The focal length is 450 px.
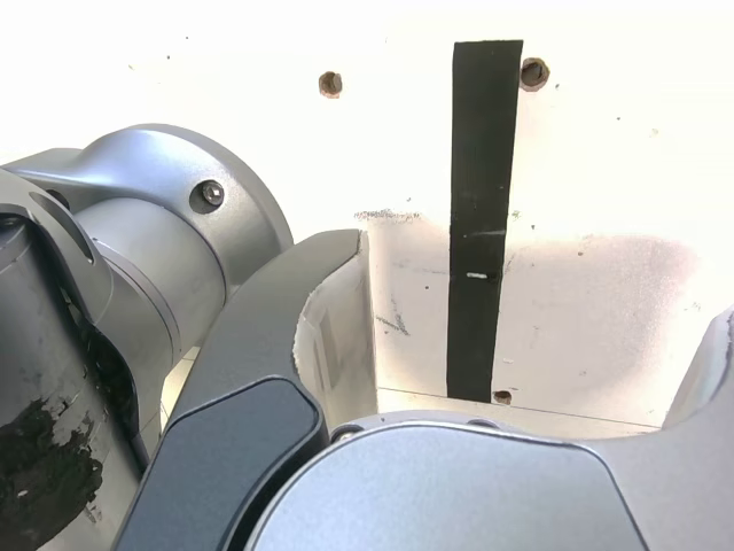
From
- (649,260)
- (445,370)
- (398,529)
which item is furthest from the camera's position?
(445,370)

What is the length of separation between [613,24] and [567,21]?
0.48 inches

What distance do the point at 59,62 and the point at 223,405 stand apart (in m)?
0.172

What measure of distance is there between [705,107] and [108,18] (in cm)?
19.7

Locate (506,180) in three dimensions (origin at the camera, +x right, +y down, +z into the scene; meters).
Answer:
(0.049, -0.033, 0.154)

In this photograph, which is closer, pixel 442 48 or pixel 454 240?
pixel 442 48

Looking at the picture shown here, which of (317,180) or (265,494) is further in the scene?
(317,180)

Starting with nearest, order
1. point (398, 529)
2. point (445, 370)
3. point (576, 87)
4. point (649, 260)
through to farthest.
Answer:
1. point (398, 529)
2. point (576, 87)
3. point (649, 260)
4. point (445, 370)

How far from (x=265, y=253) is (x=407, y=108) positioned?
0.079 m

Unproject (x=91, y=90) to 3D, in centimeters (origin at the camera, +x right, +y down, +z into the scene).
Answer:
(-10.7, -7.3, 17.4)

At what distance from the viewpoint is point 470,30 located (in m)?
0.133

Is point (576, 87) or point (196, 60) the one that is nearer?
point (576, 87)

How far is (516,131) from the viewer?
5.69 inches

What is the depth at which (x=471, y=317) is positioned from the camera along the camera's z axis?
0.186 m

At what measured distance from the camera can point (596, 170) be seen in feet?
0.474

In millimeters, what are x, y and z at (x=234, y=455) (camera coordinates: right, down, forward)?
(-18, 26, 64)

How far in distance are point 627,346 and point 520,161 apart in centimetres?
8.8

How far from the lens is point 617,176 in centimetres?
14.4

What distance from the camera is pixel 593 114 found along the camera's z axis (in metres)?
0.136

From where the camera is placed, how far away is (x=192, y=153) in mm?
169

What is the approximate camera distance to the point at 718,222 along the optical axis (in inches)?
5.65

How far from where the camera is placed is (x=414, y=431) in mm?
60
